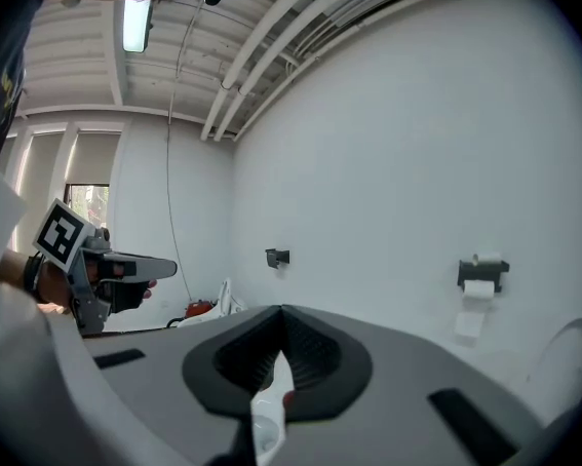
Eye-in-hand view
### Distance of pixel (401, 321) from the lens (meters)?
Close to 0.552 m.

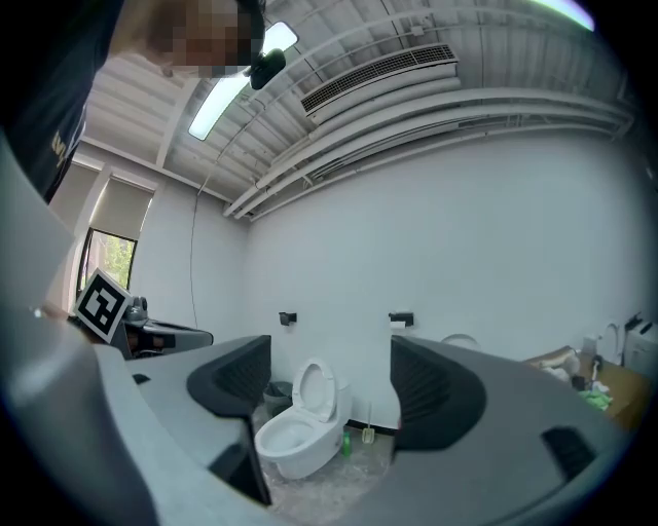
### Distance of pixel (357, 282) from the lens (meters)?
Close to 1.288 m.

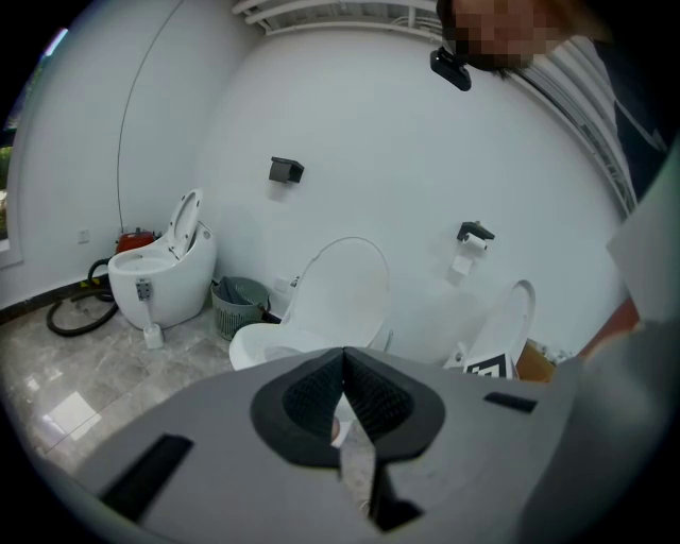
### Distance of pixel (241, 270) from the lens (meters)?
Close to 1.075 m.

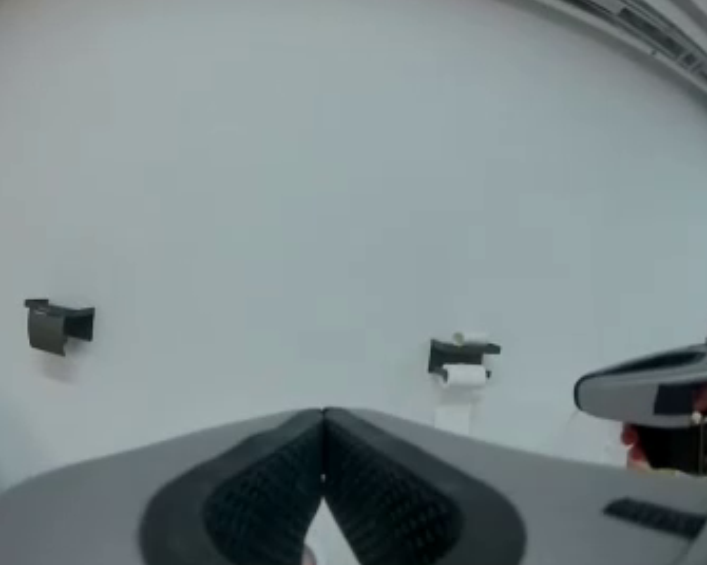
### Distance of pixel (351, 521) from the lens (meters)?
Close to 0.094 m.

